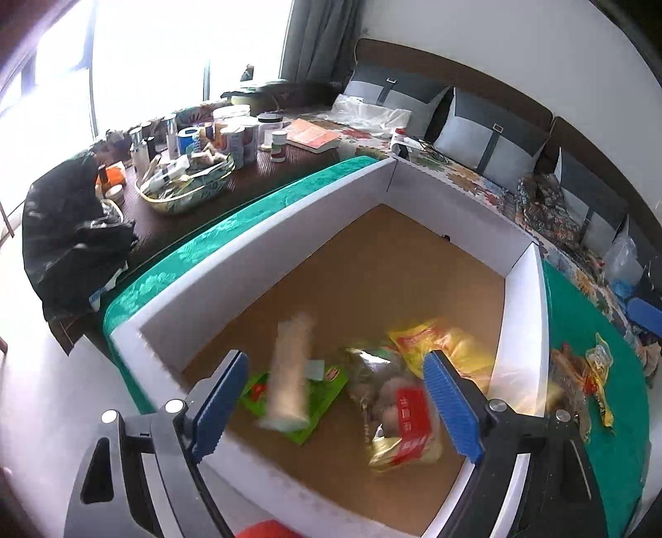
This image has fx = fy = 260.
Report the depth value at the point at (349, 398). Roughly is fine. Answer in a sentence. The distance from the camera to the point at (349, 398) comes out to 223 millimeters.
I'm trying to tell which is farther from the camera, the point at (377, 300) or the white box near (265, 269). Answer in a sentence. Between the point at (377, 300) and the white box near (265, 269), the greater distance from the camera belongs to the point at (377, 300).
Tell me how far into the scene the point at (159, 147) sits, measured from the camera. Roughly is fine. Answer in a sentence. As far as I can tell, the point at (159, 147) is 620 millimeters from the camera.
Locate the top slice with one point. I can't see the top slice here.
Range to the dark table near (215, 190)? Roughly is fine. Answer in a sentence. The range from the camera to the dark table near (215, 190) is 494 millimeters.
